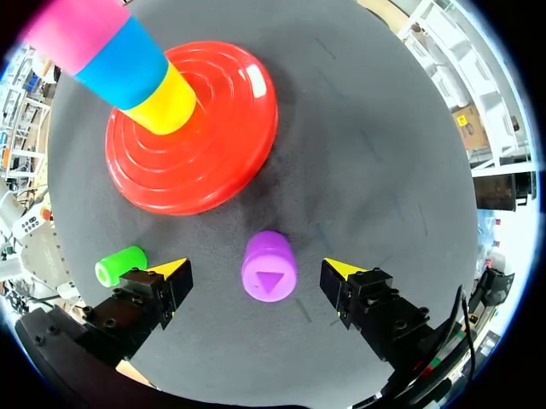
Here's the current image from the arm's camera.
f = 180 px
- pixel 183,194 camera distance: 11.9 cm.
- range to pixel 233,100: 11.6 cm.
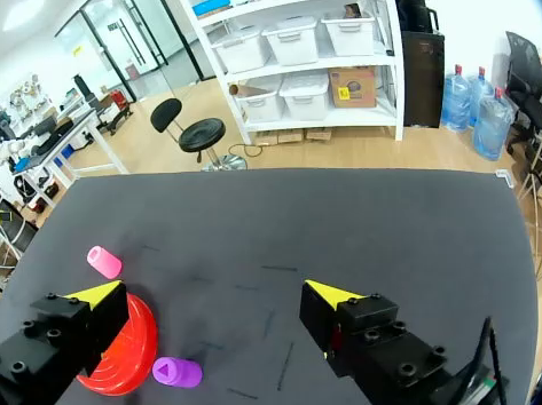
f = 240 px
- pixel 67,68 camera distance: 274.1 cm.
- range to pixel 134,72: 315.0 cm.
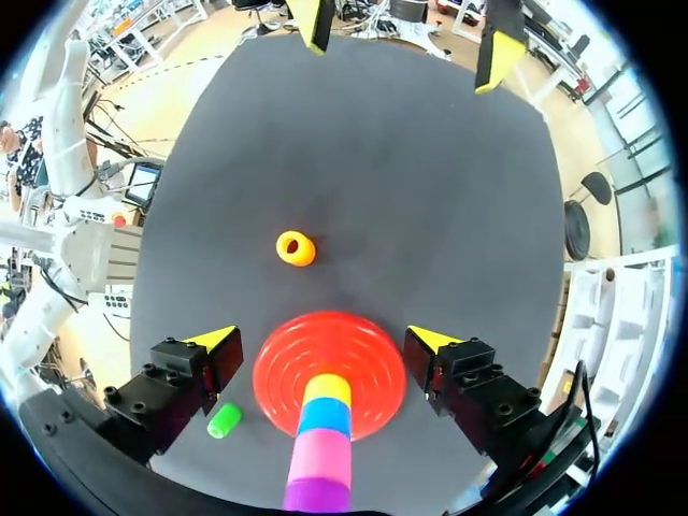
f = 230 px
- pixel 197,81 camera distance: 107.1 cm.
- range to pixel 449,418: 21.1 cm.
